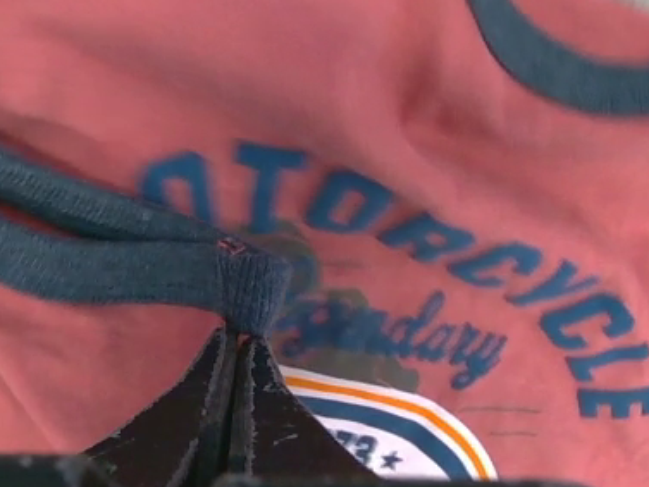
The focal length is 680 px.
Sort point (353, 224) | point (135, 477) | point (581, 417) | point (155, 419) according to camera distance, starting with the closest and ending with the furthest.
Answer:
point (135, 477) → point (155, 419) → point (353, 224) → point (581, 417)

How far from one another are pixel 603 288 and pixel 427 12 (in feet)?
0.34

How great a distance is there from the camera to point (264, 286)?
0.549 feet

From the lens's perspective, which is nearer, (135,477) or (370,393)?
(135,477)

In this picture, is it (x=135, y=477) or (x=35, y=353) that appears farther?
(x=35, y=353)

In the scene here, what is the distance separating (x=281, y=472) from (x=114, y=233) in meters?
0.10

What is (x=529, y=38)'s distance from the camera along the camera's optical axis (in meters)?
0.18

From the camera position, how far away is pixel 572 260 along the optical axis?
0.21 m

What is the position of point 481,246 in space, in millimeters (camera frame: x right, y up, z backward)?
(44, -1, -195)

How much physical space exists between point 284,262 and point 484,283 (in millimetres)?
66

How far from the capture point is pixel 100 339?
172 mm

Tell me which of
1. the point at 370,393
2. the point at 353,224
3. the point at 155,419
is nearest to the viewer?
the point at 155,419

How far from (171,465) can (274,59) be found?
109 millimetres

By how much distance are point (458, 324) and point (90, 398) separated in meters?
0.11

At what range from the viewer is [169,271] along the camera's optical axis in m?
0.17

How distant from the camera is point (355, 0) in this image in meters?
0.16

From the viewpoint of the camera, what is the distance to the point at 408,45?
0.553 ft

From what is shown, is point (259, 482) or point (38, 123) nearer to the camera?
point (259, 482)

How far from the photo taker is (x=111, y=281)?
0.17m

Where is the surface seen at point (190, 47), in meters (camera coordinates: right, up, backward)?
(-0.031, 0.045, -0.154)

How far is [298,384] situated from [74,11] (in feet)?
0.40

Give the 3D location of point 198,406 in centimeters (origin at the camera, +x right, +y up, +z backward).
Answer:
(-1.8, -2.4, -9.6)

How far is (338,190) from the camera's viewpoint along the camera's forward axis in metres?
0.18
